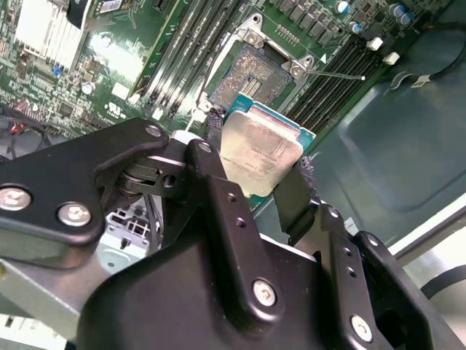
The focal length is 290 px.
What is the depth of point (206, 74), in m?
0.25
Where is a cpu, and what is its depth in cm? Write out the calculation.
Position in the image: (259, 149)
Opposite edges: (222, 128), (285, 174)
Span in pixels = √((285 - 222)² + (174 - 128)²) = 78 px
Real span ≈ 4.1 cm
Distance = focal length × real span / span in pixels = 290 × 4.1 / 78 = 15.2 cm
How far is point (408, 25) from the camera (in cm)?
23.1
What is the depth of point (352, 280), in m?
0.08
